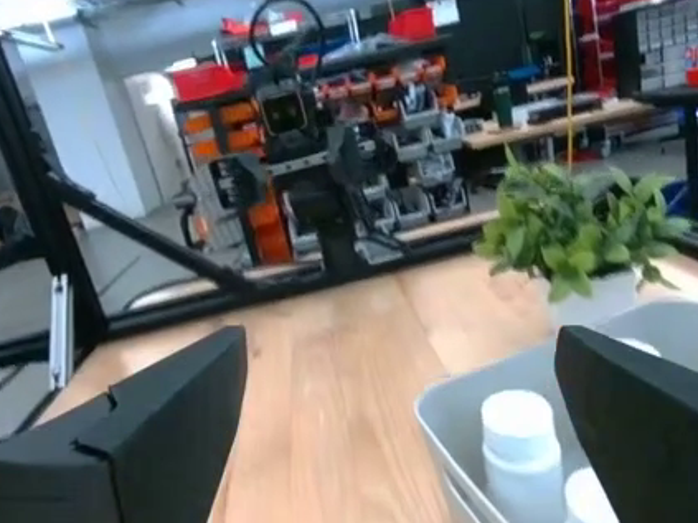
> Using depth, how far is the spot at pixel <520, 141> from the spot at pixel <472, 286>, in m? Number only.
1.84
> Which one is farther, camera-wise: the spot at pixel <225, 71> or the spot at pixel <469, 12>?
spot at pixel <469, 12>
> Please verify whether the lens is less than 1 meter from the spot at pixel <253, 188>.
yes
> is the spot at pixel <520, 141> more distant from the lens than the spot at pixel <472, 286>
yes
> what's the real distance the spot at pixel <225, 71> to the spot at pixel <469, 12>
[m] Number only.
3.01
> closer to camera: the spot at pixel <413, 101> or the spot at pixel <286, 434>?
spot at pixel <286, 434>
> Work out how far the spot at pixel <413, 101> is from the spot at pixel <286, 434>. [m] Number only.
2.01
